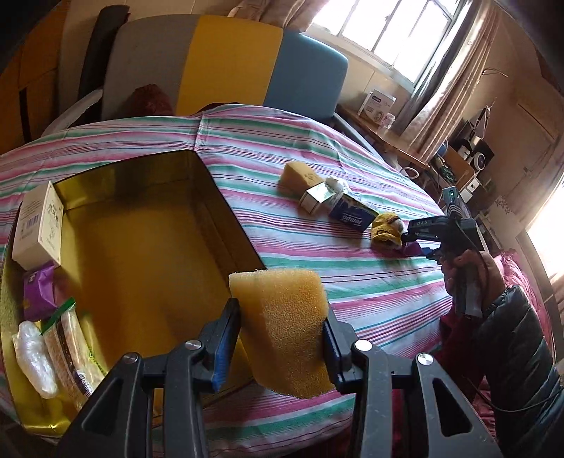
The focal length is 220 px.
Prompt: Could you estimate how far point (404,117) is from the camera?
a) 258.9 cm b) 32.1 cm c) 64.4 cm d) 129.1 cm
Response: d

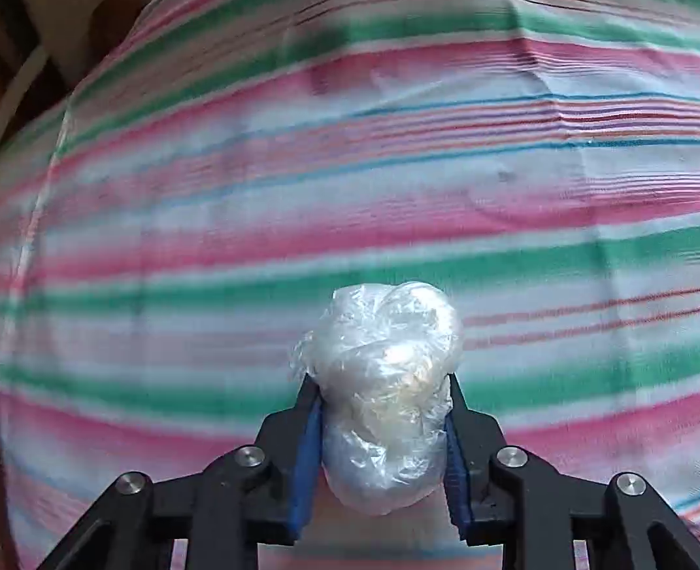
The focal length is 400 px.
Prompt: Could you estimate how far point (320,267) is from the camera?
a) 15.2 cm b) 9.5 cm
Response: a

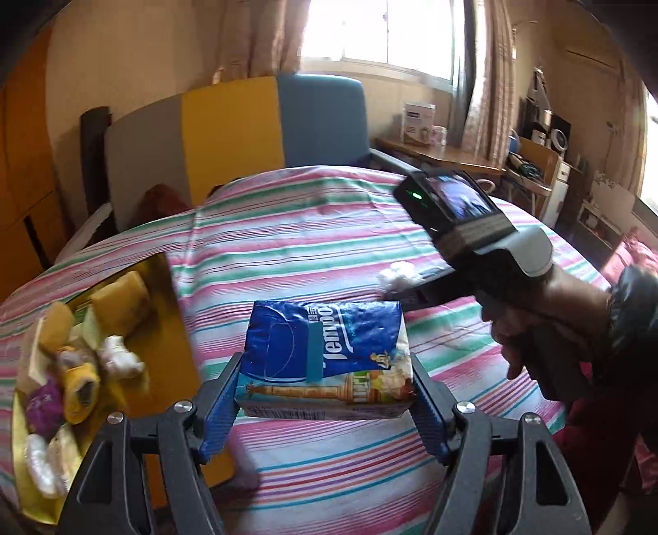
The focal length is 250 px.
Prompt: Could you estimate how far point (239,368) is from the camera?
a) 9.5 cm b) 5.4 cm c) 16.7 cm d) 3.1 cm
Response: a

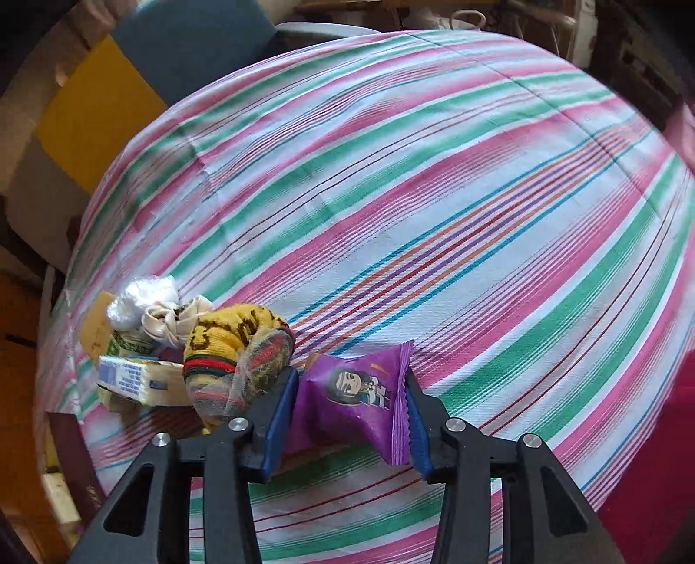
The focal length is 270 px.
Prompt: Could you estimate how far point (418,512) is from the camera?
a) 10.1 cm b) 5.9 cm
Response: a

